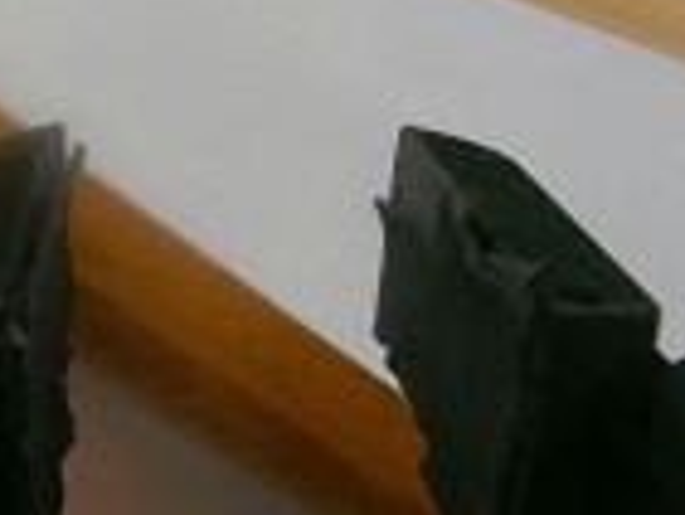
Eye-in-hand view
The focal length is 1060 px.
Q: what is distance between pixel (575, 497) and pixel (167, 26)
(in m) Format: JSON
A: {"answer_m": 0.317}
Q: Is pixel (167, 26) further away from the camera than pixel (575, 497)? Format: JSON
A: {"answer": true}
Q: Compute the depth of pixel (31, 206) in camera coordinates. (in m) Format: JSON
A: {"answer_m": 0.084}
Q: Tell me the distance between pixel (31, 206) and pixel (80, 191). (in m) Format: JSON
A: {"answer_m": 0.027}
